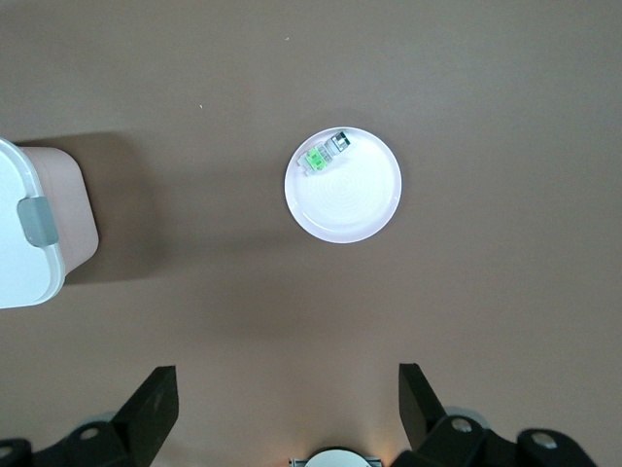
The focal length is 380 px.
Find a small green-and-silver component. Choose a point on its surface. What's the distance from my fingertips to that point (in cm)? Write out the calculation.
Where the fingertips would meet: pixel (288, 372), depth ≈ 16.4 cm
Small green-and-silver component: pixel (318, 158), depth ≈ 57.3 cm
Forward = object depth - fingertip depth = 57.3 - 16.4 = 40.9 cm
Right of the fingertips ≈ 1.9 cm
Down from the fingertips ≈ -17.7 cm
Straight-line distance = √(forward² + right² + down²) = √(40.9² + 1.9² + (-17.7)²) = 44.6 cm
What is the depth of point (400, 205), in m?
0.61
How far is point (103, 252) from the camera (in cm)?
66.8
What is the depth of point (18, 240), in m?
0.50
